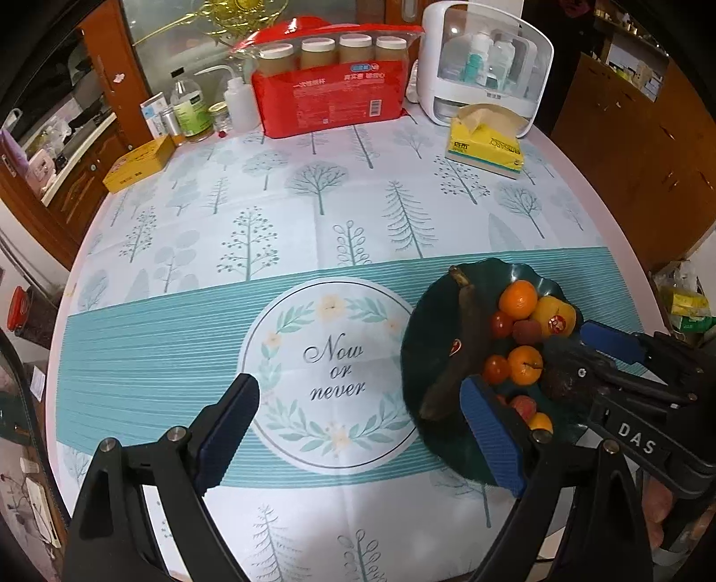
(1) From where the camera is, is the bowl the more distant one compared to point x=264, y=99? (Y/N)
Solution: N
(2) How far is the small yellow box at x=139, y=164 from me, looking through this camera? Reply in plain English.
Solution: Roughly 0.399 m from the viewpoint.
